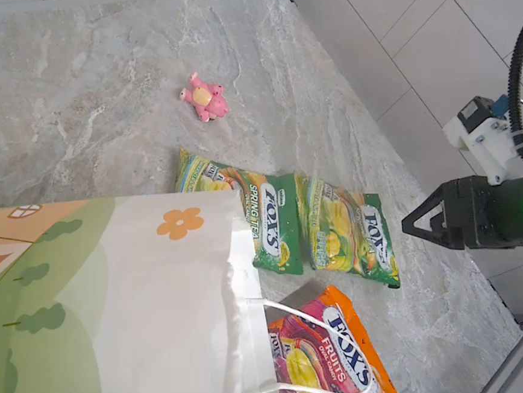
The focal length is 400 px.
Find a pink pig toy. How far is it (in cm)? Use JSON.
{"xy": [206, 96], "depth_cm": 53.9}
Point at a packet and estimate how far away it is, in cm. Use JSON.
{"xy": [266, 191], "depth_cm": 52.7}
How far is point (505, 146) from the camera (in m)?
0.408
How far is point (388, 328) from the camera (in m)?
0.532
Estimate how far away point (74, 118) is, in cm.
47.8
